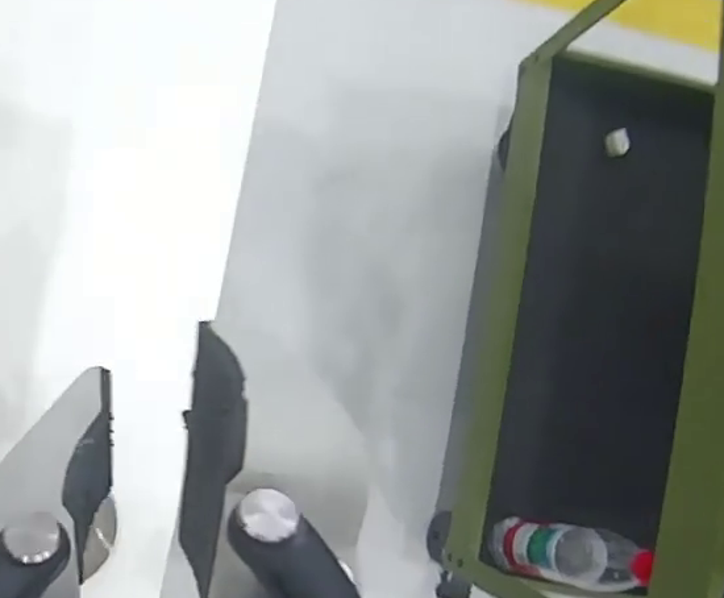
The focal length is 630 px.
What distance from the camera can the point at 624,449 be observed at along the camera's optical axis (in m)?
0.84

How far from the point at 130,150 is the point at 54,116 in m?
0.03

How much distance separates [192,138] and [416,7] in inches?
31.05

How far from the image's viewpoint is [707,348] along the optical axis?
0.55 m

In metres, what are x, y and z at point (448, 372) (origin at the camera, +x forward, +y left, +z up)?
(0.924, -0.107, -0.101)

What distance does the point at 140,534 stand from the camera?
21.6 centimetres

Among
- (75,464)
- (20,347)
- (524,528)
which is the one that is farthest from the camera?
(524,528)

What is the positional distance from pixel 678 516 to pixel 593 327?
0.33 meters

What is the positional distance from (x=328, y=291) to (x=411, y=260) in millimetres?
121

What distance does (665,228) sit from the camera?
881 mm

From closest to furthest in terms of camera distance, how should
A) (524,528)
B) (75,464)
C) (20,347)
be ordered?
(75,464) → (20,347) → (524,528)

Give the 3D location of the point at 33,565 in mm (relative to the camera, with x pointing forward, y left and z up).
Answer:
(72, 42, -35)

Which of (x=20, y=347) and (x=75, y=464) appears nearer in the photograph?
(x=75, y=464)

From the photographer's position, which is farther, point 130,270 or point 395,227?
point 395,227

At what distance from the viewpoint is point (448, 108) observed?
3.092ft

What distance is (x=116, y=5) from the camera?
0.744 feet

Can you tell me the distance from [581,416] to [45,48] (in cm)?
75.0

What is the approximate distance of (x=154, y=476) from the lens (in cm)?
21.9

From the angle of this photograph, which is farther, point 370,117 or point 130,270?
point 370,117

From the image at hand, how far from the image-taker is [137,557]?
21.5 cm

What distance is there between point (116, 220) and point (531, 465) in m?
0.69

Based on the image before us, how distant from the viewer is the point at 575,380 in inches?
32.84

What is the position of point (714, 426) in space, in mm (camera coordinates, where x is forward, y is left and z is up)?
(531, -247, -93)
